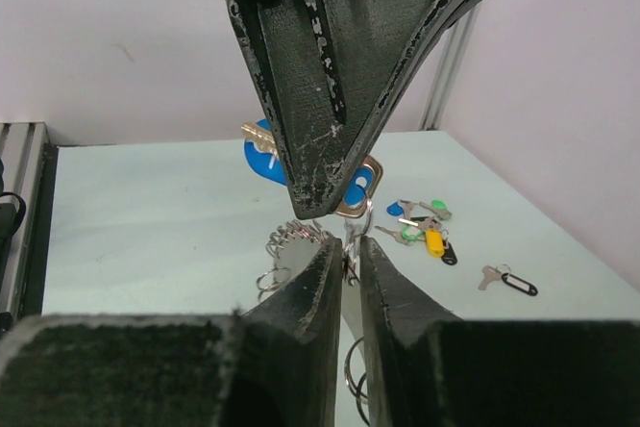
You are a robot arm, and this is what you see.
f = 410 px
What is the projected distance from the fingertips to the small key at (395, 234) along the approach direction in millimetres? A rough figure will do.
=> 244 mm
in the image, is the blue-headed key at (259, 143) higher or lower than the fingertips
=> higher
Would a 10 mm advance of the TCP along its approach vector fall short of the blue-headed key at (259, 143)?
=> yes
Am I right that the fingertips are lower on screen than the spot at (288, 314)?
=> no
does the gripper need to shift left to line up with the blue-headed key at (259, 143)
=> yes
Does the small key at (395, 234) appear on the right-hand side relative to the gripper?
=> yes
